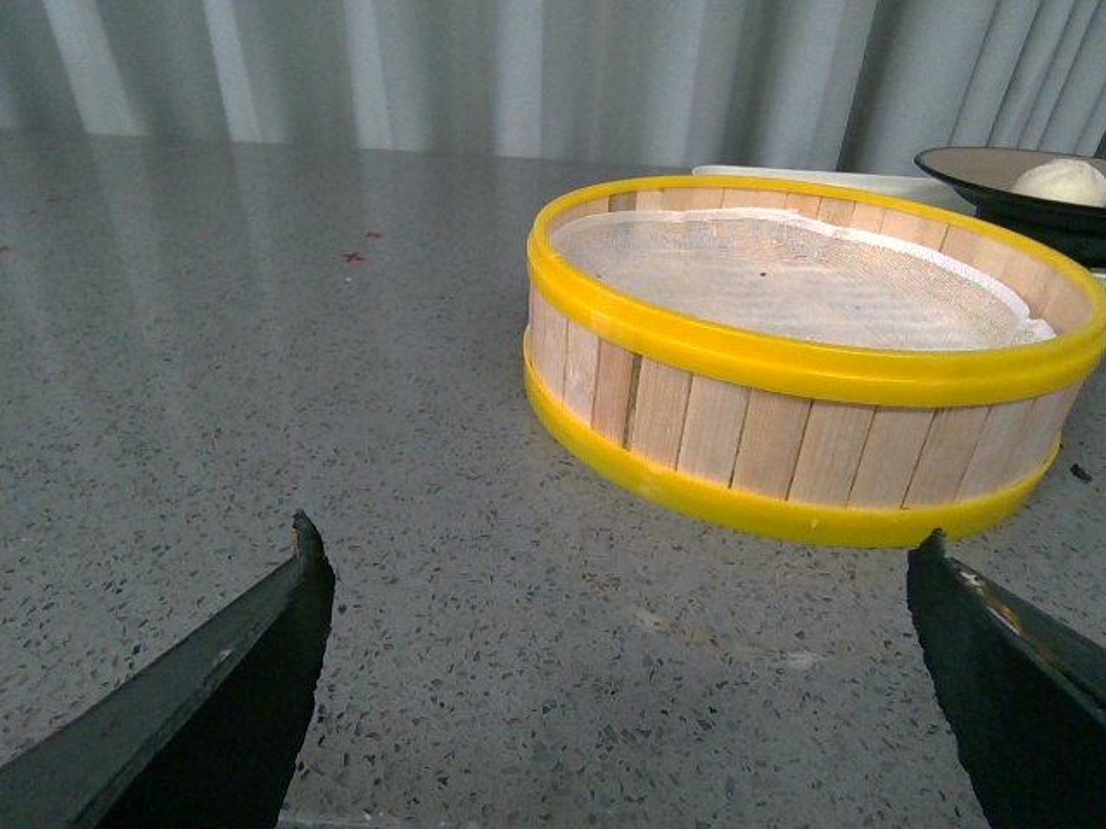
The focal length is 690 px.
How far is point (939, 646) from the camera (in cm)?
9.2
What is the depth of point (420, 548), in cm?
21.0
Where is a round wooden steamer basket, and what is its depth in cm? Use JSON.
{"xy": [747, 430], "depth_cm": 20.7}
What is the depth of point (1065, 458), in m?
0.270
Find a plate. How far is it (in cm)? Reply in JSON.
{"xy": [1065, 234], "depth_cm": 38.1}
